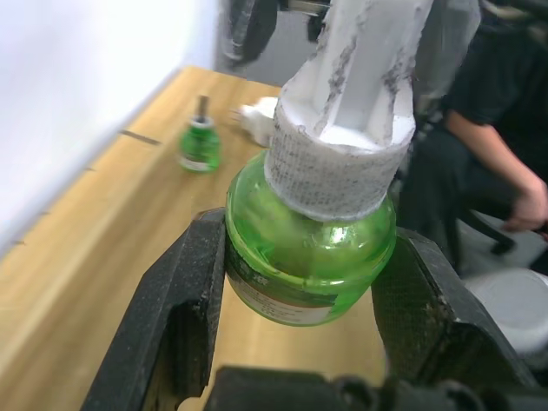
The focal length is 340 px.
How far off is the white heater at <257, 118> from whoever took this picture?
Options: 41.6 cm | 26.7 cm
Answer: 41.6 cm
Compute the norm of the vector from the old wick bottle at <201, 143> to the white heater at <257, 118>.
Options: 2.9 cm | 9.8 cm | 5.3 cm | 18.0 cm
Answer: 9.8 cm
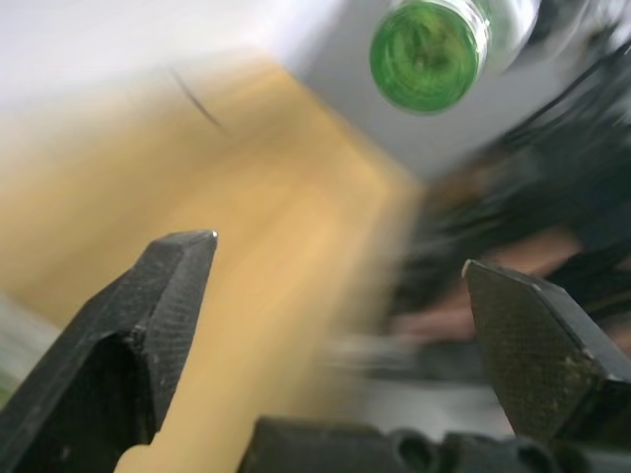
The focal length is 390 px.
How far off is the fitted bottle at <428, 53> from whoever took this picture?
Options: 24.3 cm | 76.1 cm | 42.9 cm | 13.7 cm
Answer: 13.7 cm
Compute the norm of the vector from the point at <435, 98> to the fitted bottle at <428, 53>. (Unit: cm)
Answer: 1.5 cm.
